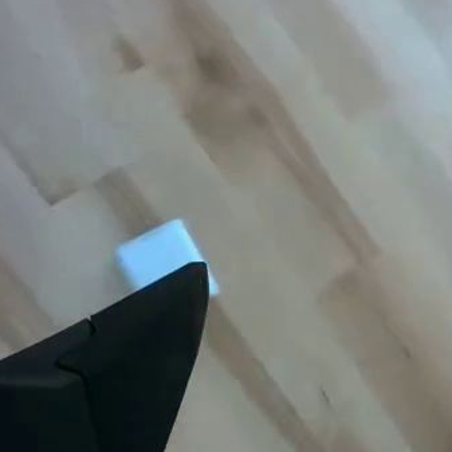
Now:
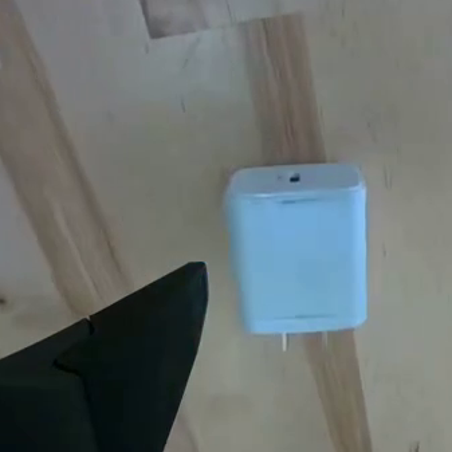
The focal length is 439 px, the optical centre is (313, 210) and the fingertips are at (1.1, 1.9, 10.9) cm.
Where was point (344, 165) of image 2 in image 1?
[174, 221]
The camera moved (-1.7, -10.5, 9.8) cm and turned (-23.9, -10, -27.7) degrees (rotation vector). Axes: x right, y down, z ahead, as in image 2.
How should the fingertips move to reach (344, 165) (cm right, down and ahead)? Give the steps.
Same point in image 1: (174, 221)
Lens distortion: small
Corrected for the turn = (174, 221) rotated by (23.9, 10, 27.7) degrees = (300, -16)
Parallax in y = -16 − 165 = -181 px
Pixels from centre = -16 − 210 = -226 px
Depth = (focal length × move down − pixels from centre × move ahead) / parallax = (439 × (-10.5) − (-226) × 9.8) / (-181) = (-4609.5 − (-2214.8)) / (-181) = -2394.7 / (-181) = 13.2 cm
Right of the camera = (x − centre x) × depth / focal length = (344 − 313) × 13.2 / 439 = 0.9 cm
Down from the camera = (y − centre y) × depth / focal length = (165 − 210) × 13.2 / 439 = -1.4 cm
From the fingertips = (right, down, depth) − fingertips = (0.9, -1.4, 13.2) − (1.1, 1.9, 10.9) = (-0.2, -3.3, 2.3) cm
If I closed now, would that point be between the fingertips? no
